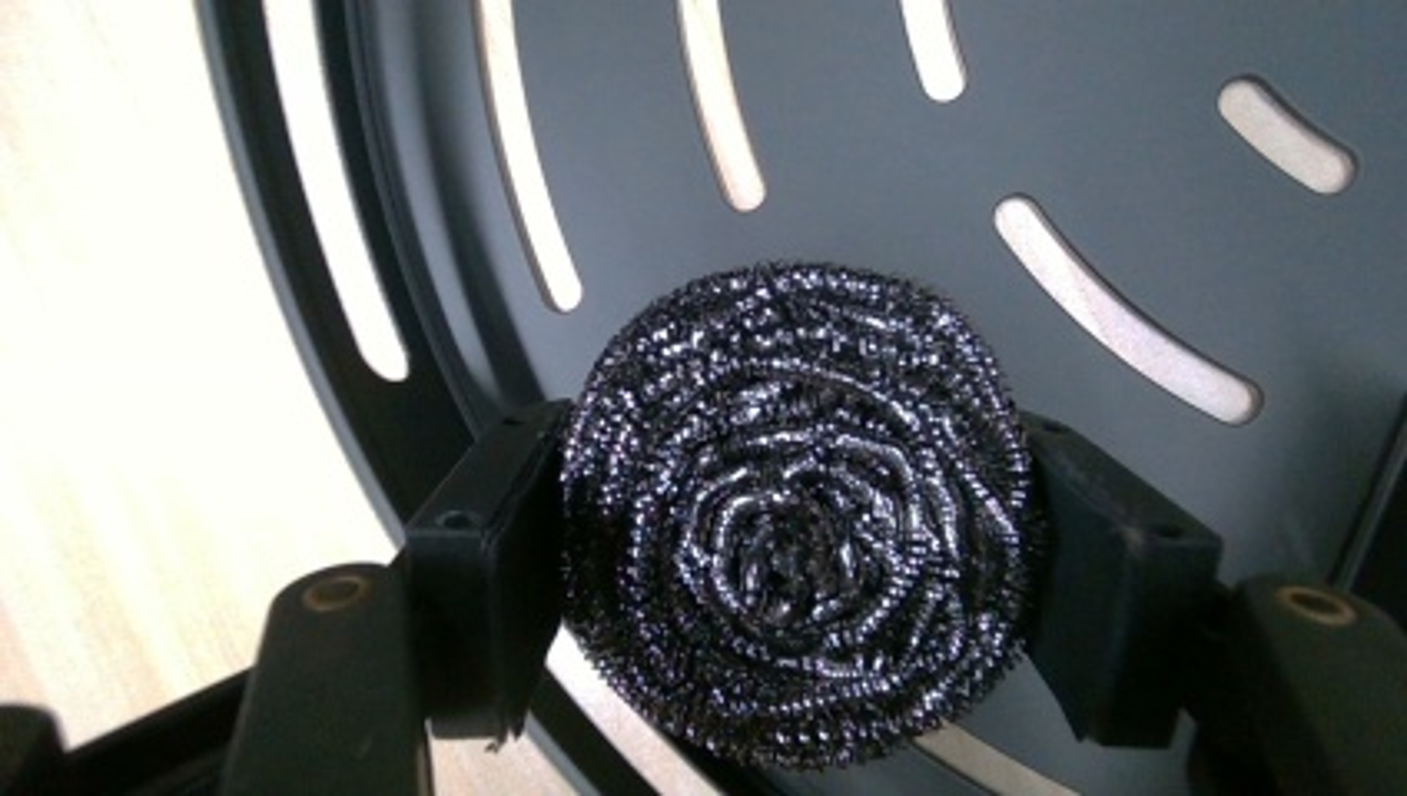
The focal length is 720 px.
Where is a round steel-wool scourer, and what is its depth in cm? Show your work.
Position in the image: (804, 522)
Opposite edges: (569, 515), (1033, 515)
Span in the image = 1033 - 569 = 464 px
Real span: about 5.2 cm
Distance from the camera = focal length * real span / span in the image = 720 * 5.2 / 464 = 8.1 cm
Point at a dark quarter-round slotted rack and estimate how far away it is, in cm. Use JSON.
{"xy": [1169, 266], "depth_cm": 12.7}
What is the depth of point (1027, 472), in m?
0.080
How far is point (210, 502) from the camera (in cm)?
16.1
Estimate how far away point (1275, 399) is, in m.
0.126
